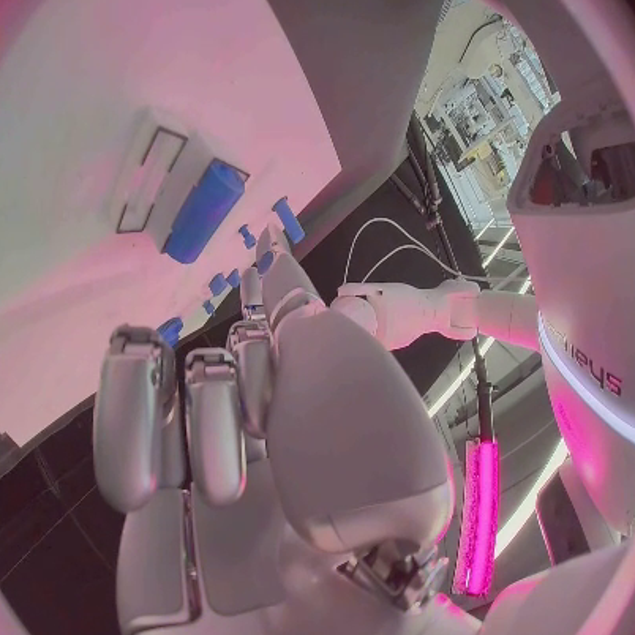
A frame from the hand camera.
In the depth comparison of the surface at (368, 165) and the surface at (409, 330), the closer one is the surface at (368, 165).
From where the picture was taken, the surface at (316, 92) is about 130 mm away.
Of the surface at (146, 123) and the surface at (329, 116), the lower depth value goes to the surface at (146, 123).
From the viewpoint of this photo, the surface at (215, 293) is 265 mm away.
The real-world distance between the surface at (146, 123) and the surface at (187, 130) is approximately 24 mm.
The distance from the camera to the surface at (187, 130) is 81 mm.
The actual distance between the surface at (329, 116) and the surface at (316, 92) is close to 41 mm.
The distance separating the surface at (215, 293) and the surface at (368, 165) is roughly 343 mm.
